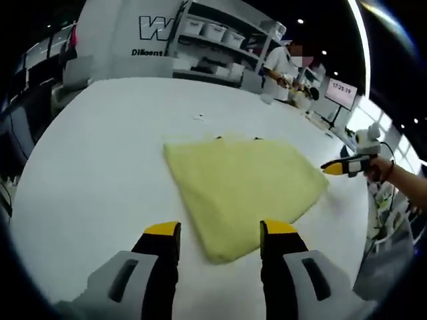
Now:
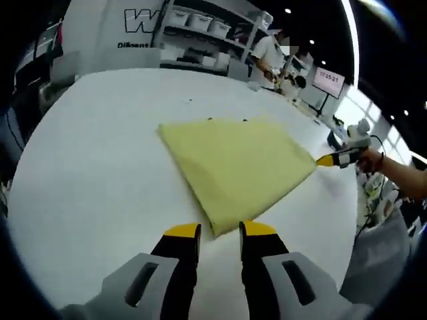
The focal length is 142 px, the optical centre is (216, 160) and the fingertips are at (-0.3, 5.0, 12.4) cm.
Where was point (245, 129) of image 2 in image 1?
[255, 150]
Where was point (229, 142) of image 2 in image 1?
[237, 166]
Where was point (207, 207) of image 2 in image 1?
[208, 236]
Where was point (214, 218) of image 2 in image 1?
[214, 248]
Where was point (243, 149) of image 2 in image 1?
[251, 173]
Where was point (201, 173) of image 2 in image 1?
[204, 199]
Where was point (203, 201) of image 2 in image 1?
[203, 230]
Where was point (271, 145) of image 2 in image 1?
[282, 167]
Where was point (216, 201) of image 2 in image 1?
[217, 229]
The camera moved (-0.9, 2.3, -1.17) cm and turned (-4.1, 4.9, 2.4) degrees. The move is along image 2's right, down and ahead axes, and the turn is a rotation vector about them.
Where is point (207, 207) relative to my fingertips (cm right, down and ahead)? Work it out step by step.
Same point in image 1: (208, 236)
Lens distortion: too large to triangulate
Depth ~ 15.6 cm
Right of the camera ~ -1.0 cm
Down from the camera ~ 5.4 cm
From the fingertips = (right, down, depth) - fingertips = (-1.0, 5.4, 15.6) - (-0.3, 5.0, 12.4) = (-0.7, 0.4, 3.2) cm
Between the fingers? no
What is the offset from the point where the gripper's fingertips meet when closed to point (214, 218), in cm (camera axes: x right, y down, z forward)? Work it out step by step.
Same point in image 1: (214, 248)
Lens distortion: too large to triangulate
Depth ~ 14.8 cm
Right of the camera ~ -0.2 cm
Down from the camera ~ 6.5 cm
From the fingertips = (right, down, depth) - fingertips = (-0.2, 6.5, 14.8) - (-0.3, 5.0, 12.4) = (0.1, 1.5, 2.4) cm
Between the fingers? no
